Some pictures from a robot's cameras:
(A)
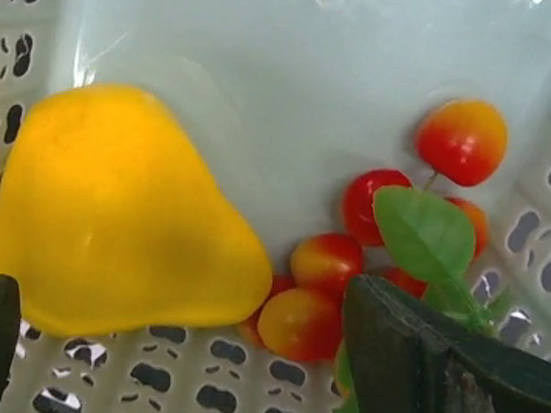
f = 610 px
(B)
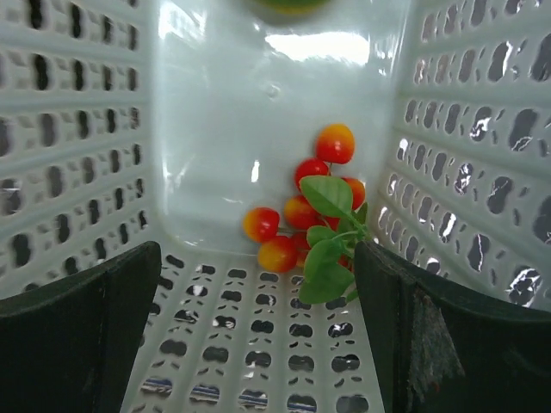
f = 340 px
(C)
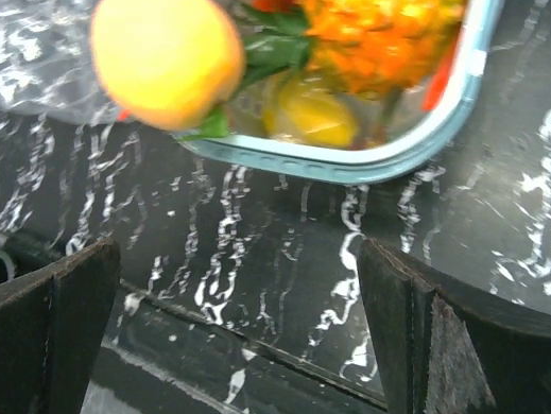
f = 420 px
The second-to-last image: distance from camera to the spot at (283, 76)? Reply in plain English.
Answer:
Measured from the camera, the spot at (283, 76) is 21.3 centimeters away.
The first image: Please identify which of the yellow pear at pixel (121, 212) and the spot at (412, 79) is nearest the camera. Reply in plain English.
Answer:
Depth-wise, of the yellow pear at pixel (121, 212) and the spot at (412, 79), the nearer is the yellow pear at pixel (121, 212).
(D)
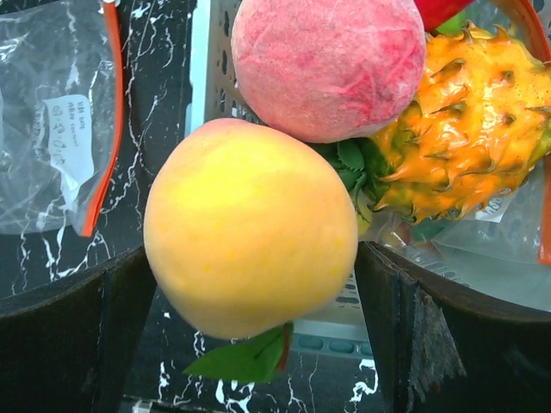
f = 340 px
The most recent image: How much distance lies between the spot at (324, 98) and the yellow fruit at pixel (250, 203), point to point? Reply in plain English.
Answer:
The distance of the spot at (324, 98) from the yellow fruit at pixel (250, 203) is about 4.3 centimeters.
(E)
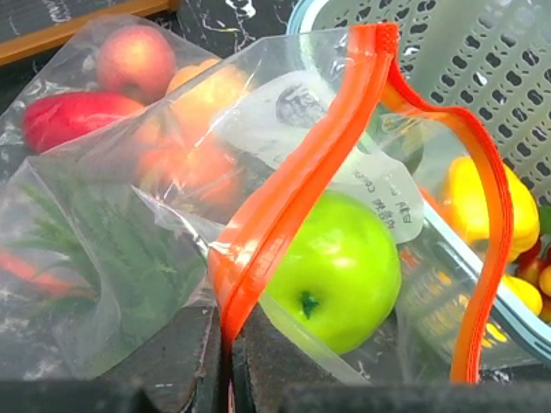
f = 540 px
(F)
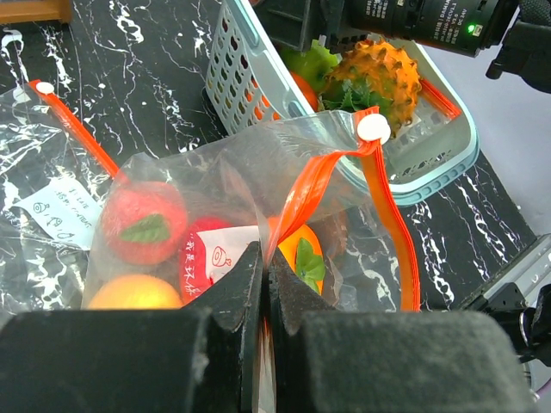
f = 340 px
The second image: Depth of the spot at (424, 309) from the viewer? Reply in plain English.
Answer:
Looking through the camera, the spot at (424, 309) is about 8.6 centimeters away.
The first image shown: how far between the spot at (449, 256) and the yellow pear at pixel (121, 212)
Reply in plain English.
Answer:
The segment joining the spot at (449, 256) and the yellow pear at pixel (121, 212) has a length of 8.6 centimeters.
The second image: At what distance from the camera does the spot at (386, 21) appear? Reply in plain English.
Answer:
Relative to the camera, the spot at (386, 21) sits at a depth of 20.1 centimeters.
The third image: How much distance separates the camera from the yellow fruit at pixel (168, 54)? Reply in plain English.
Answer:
Looking through the camera, the yellow fruit at pixel (168, 54) is about 20.3 centimeters away.
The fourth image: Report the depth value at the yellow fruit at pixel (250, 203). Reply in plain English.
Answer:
The distance from the camera to the yellow fruit at pixel (250, 203) is 9.9 centimeters.
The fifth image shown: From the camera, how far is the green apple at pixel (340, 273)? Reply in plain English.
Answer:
The green apple at pixel (340, 273) lies at roughly 22.0 centimeters from the camera.
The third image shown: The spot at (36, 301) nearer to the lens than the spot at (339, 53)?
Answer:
Yes
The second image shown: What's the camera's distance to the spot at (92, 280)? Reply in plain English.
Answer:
Along the camera's viewing axis, the spot at (92, 280) is 9.3 centimeters out.
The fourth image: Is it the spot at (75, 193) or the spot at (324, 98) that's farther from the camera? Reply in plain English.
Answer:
Comparing the spot at (75, 193) with the spot at (324, 98), the object at greater depth is the spot at (75, 193).
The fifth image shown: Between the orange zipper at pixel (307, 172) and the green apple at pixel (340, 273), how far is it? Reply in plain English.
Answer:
Between the green apple at pixel (340, 273) and the orange zipper at pixel (307, 172), the distance is 11.1 centimeters.
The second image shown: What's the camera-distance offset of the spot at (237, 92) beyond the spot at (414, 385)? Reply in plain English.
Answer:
The distance from the camera to the spot at (237, 92) minus the distance to the spot at (414, 385) comes out to 12.8 centimeters.
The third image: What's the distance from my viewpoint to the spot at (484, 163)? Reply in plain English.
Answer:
The camera sees the spot at (484, 163) at a depth of 35.7 centimeters.
